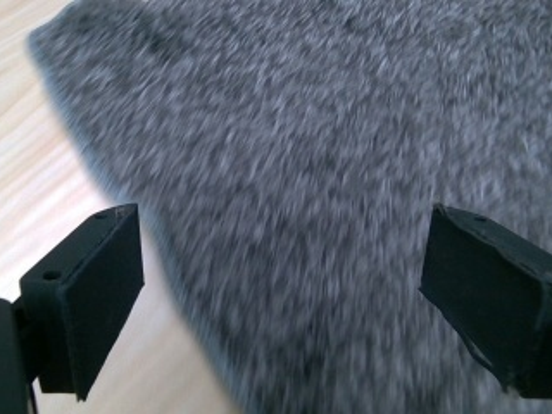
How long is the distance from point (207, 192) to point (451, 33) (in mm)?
140

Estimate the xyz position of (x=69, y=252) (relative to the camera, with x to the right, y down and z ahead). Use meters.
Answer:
(-0.040, 0.009, 0.070)

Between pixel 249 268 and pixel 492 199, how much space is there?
3.86 inches

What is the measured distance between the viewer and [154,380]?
12.4 cm

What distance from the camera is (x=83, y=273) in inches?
2.63

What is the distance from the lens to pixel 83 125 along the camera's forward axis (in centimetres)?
16.5

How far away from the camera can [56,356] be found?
64 millimetres

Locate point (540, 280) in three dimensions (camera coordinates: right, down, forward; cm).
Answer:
(4.5, 1.3, 6.7)

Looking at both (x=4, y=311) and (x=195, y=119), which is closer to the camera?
(x=4, y=311)

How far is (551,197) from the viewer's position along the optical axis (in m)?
0.15

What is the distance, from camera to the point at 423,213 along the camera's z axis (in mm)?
148

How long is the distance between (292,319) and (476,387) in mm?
63

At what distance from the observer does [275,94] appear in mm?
170

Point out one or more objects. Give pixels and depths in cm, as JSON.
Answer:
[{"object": "cloth", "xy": [366, 173], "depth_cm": 15.4}]

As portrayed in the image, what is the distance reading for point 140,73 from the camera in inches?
6.94

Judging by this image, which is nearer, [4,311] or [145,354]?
[4,311]

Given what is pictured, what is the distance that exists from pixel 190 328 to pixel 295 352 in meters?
0.04

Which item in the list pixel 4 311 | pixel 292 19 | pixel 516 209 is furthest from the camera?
pixel 292 19
